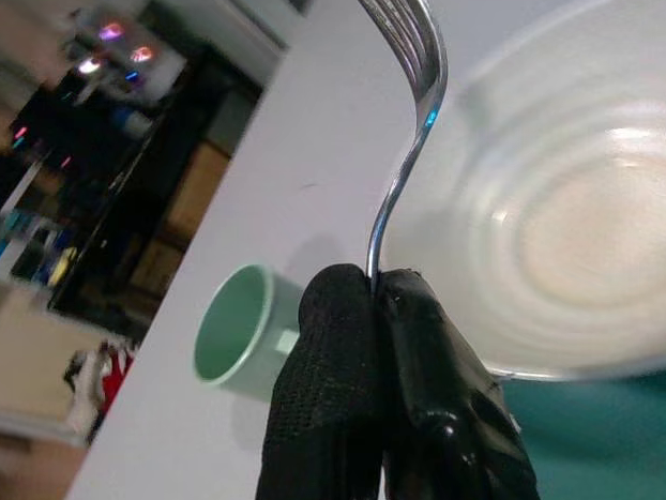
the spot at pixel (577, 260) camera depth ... 0.181 m
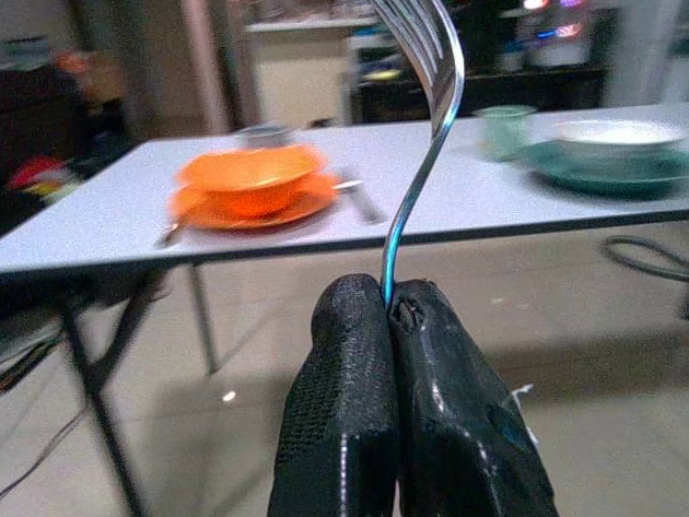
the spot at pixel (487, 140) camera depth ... 0.716 m
